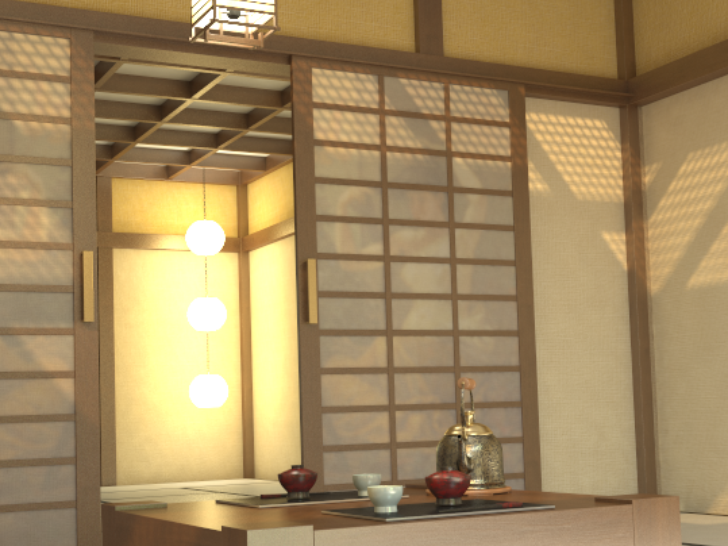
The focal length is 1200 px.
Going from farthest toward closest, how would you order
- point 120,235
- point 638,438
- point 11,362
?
point 120,235 → point 638,438 → point 11,362

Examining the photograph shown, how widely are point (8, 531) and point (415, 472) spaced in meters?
1.90

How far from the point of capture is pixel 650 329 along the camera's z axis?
21.4 ft

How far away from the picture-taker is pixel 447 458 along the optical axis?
2991 millimetres

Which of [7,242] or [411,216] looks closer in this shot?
[7,242]

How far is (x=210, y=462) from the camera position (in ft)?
37.8

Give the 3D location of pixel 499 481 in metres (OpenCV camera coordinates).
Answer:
(0.34, 0.53, 2.99)

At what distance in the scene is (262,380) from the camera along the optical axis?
11507 mm

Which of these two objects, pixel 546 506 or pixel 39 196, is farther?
pixel 39 196

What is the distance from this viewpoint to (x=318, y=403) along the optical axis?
18.2 feet

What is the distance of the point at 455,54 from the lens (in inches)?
246

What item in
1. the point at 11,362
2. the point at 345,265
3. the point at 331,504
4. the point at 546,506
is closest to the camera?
the point at 546,506

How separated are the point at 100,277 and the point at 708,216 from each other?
659 centimetres

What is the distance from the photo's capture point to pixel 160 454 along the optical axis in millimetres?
11325

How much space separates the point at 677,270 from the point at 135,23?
3.07 m

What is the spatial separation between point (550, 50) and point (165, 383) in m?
6.13

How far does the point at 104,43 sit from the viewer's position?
17.5 feet

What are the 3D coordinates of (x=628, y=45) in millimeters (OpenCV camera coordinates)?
(1476, -1266, 6704)

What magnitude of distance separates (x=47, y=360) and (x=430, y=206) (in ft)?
6.62

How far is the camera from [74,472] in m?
5.01

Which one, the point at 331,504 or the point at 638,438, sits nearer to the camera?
the point at 331,504

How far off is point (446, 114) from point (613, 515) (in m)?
3.81

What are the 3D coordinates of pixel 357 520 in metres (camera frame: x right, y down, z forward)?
(-0.01, 0.49, 2.34)
